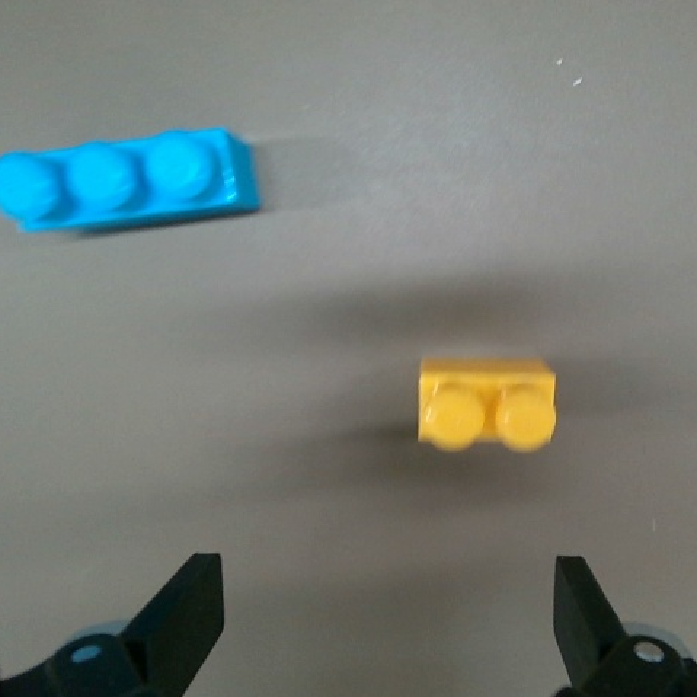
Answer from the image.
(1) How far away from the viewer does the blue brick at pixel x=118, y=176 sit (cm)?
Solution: 22.4 centimeters
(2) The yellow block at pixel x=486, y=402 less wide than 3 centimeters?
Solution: no
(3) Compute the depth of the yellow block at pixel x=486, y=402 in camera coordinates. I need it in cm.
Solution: 25.5 centimeters
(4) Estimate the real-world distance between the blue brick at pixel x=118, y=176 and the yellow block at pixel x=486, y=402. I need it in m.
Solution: 0.179 meters
